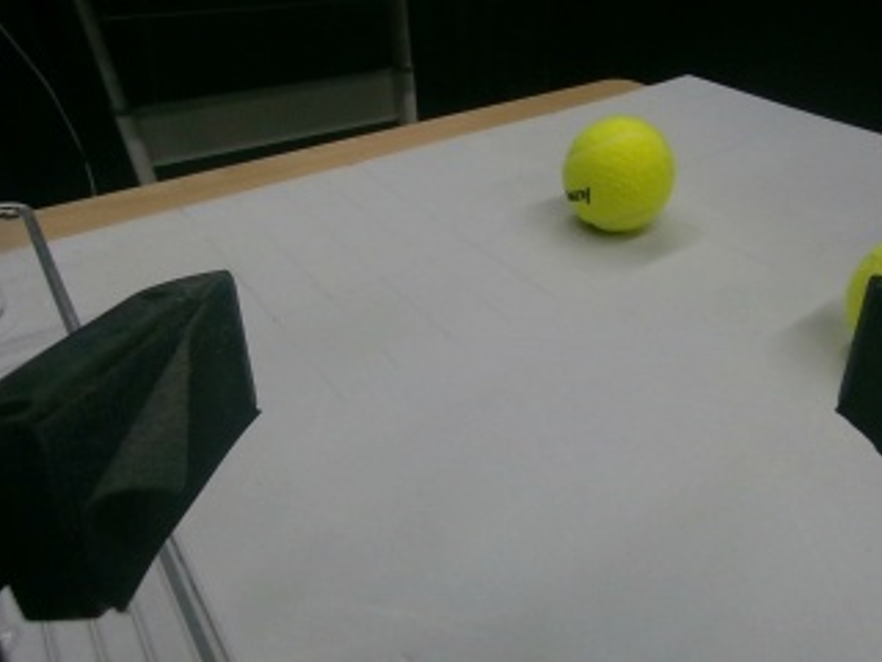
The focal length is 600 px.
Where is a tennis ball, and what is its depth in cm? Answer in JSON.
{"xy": [618, 166], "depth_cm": 32.8}
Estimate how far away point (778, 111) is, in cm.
57.1
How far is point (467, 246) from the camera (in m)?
0.351
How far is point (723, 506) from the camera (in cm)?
21.1
